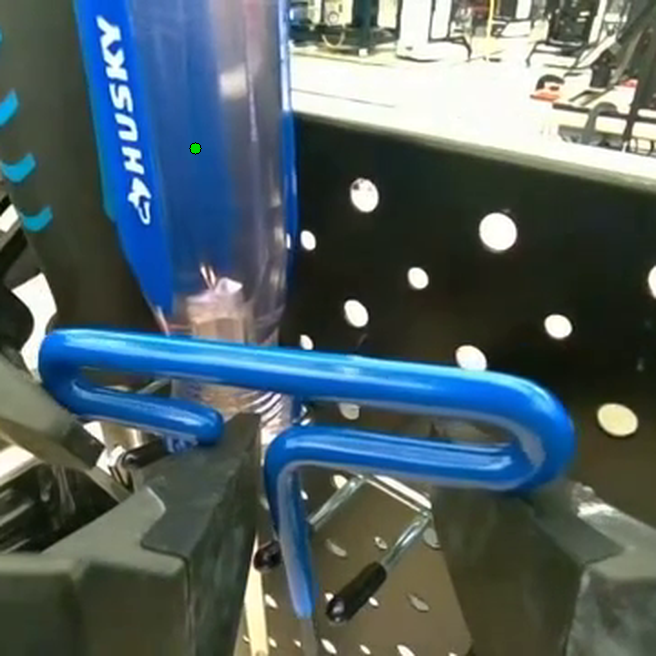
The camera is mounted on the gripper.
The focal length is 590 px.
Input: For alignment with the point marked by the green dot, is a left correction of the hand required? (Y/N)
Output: Y
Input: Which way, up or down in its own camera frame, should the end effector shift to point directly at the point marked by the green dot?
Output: up
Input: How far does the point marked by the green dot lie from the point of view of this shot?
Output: 10.4 cm
